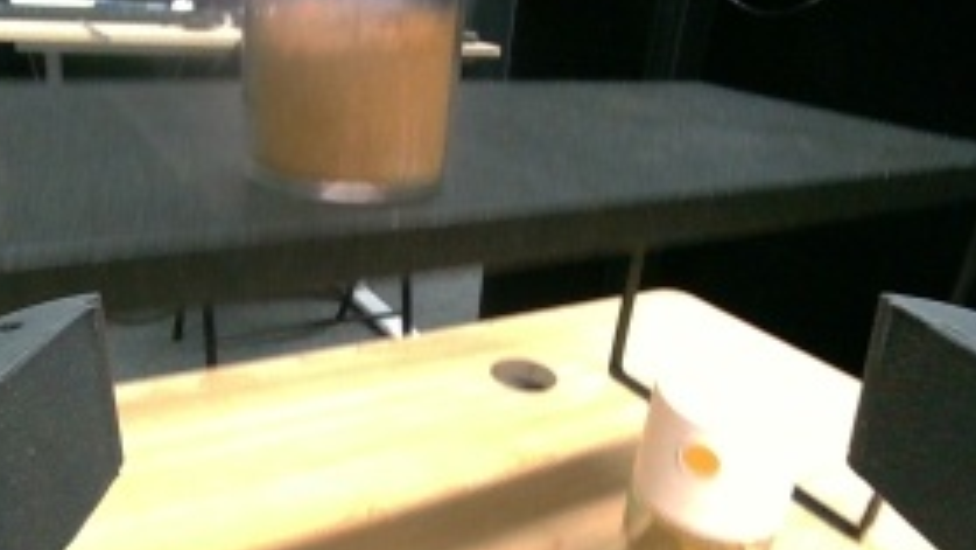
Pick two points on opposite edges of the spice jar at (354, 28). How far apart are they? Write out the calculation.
Actual size ≈ 5.6 cm
Opposite edges: (247, 26), (460, 31)
Size in the image = √((460 − 247)² + (31 − 26)²) = 213 px
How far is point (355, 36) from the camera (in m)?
0.188
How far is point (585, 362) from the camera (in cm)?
45.7
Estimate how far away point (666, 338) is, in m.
0.490
